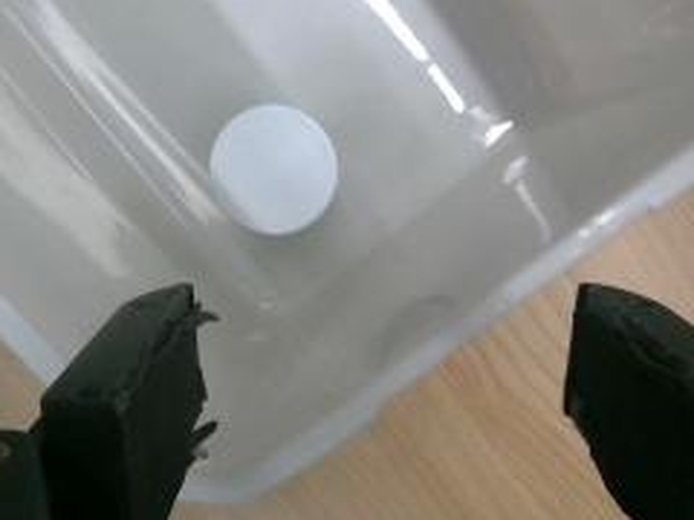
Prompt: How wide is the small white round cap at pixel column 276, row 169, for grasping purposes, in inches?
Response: 1.6 in

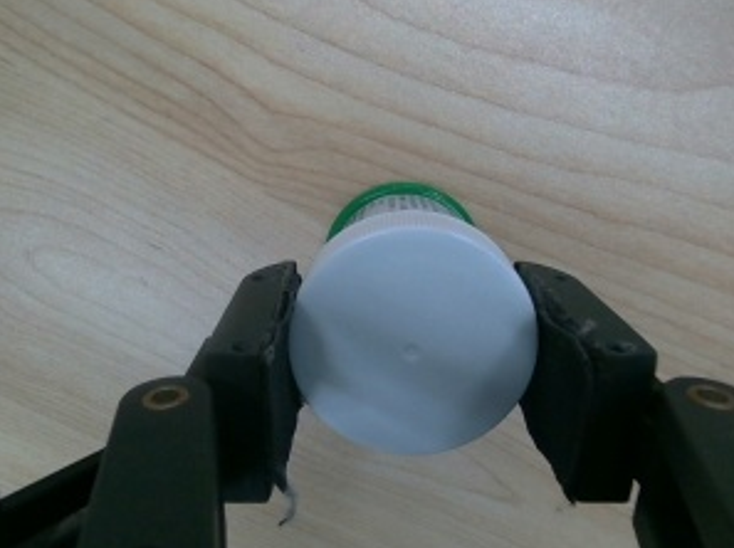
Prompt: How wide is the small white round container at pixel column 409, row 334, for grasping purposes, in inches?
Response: 1.4 in

